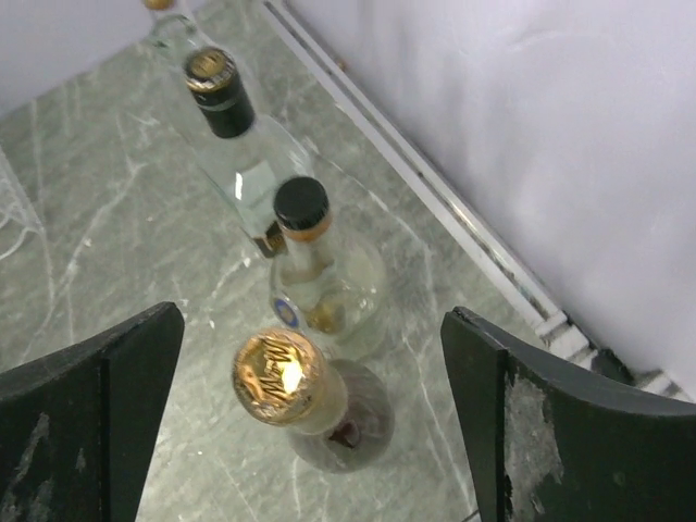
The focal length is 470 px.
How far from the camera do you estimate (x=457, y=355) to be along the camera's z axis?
135mm

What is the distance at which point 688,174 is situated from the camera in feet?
0.952

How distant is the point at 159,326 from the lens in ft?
0.424

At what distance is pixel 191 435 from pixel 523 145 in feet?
1.325

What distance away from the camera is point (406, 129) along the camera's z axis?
58.7 centimetres

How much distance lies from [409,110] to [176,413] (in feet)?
1.365

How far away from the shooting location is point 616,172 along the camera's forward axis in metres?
0.338

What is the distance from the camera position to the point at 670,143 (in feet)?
0.945

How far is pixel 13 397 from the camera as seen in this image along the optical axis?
7.4 centimetres

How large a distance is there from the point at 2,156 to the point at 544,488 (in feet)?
2.338

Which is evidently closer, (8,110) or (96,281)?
(96,281)

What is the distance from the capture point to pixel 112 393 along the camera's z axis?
101 mm

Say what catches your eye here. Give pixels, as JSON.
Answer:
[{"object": "gold-capped bottle", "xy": [281, 370]}]

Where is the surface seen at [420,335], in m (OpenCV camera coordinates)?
(0.070, 0.073, 0.465)

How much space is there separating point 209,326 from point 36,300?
8.18 inches

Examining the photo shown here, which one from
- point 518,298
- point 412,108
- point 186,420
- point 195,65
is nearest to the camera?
point 195,65

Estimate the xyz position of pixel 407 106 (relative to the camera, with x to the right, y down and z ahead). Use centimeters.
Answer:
(6.8, -18.0, 55.0)

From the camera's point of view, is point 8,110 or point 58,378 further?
point 8,110
